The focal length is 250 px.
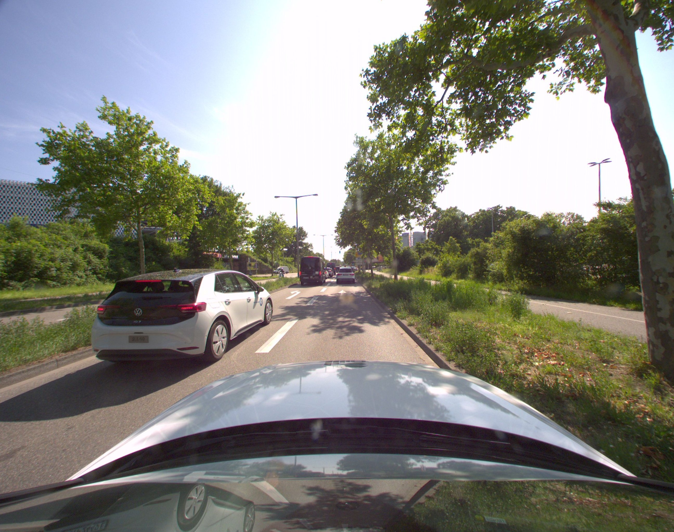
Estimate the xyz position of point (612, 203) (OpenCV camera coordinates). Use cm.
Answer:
(1062, -235, 990)

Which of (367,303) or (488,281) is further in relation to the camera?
(488,281)

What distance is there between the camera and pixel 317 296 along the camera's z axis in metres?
13.6

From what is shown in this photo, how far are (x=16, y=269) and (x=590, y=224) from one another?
1473 inches

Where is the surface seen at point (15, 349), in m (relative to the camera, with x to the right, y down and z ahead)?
(-5.23, 1.35, 4.04)

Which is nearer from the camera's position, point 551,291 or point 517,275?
point 551,291

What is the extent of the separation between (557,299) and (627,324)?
5.14 meters

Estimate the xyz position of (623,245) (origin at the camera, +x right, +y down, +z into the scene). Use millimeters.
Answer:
(10023, -680, 8973)

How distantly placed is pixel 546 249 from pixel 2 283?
3585 centimetres

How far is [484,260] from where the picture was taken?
1986 centimetres

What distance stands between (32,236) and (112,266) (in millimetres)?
6589

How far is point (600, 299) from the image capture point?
31.3ft

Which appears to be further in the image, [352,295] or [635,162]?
[352,295]

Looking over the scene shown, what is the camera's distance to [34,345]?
14.0 feet

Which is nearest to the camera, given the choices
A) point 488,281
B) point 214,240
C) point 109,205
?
point 109,205

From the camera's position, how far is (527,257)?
44.8 ft

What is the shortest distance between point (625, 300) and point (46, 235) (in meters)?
40.3

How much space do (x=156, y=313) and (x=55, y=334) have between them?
320cm

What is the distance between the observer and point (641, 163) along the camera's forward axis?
2858 millimetres

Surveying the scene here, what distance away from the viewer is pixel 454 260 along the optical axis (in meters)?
24.2

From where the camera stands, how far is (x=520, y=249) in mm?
13541

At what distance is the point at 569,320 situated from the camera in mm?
6132

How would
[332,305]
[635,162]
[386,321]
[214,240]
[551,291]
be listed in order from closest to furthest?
1. [635,162]
2. [386,321]
3. [332,305]
4. [551,291]
5. [214,240]
